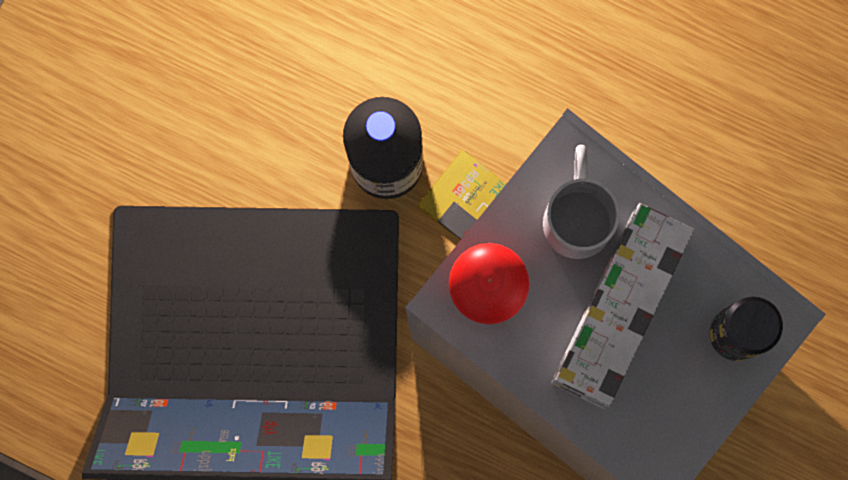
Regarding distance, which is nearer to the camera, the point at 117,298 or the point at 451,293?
the point at 451,293

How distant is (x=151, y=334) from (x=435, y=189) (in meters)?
0.38

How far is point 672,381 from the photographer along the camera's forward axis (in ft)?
7.60

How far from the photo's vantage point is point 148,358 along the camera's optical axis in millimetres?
2860

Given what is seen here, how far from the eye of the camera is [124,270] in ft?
9.42

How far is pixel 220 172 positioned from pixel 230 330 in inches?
7.56

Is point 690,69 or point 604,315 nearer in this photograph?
point 604,315

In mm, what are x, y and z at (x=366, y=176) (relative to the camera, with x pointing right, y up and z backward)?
(-65, 71, -2704)

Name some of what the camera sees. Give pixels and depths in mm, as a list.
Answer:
- bottle (384, 147): 2615 mm
- box (461, 194): 2861 mm

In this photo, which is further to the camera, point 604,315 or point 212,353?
point 212,353

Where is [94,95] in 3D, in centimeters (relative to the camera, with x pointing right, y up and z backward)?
(-39.8, 17.4, -290.4)

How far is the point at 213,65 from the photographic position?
290.7 centimetres

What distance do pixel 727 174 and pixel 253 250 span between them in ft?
1.89

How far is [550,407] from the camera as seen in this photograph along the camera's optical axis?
2314 mm

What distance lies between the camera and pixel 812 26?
2.91 meters

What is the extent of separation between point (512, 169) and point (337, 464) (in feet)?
1.45

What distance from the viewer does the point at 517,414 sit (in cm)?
262.4

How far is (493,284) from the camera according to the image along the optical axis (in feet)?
7.40
